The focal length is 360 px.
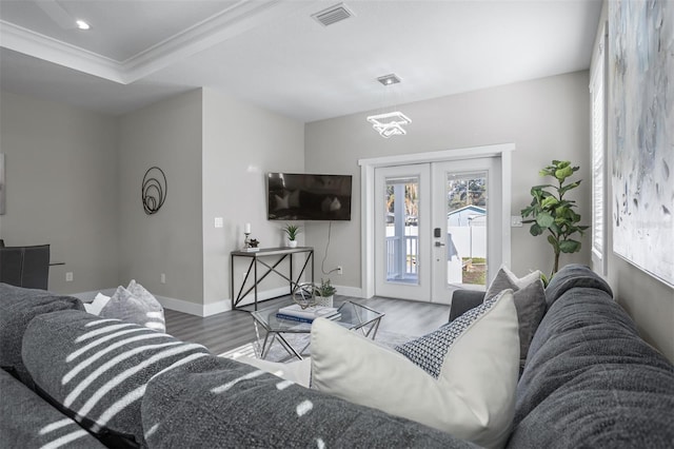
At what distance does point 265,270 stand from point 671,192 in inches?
187

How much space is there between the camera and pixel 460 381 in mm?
663

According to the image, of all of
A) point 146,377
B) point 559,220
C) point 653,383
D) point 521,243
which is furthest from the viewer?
point 521,243

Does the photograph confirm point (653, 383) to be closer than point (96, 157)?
Yes

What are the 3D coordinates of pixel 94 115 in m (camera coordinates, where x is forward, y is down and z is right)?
(5.20, -1.56, -3.48)

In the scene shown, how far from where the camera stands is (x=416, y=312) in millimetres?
4465

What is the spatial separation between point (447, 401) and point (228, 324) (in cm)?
372

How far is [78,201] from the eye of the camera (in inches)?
199

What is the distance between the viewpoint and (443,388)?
65 centimetres

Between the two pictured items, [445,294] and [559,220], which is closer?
[559,220]

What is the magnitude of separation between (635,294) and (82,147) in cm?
615

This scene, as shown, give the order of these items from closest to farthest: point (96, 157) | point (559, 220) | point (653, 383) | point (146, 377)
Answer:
point (653, 383)
point (146, 377)
point (559, 220)
point (96, 157)

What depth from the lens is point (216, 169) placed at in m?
4.51

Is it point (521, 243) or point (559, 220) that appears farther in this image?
point (521, 243)

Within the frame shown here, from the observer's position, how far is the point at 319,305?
9.31ft

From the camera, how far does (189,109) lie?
14.7 feet

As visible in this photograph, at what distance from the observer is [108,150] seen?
5.36 meters

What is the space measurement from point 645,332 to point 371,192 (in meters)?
4.20

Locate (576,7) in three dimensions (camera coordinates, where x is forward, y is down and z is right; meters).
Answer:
(2.80, -1.67, 1.85)

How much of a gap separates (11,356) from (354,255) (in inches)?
179

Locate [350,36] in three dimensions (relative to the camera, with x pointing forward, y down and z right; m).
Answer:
(3.20, -1.66, 0.12)

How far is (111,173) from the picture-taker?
5.38 metres

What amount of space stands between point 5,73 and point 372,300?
16.5 ft
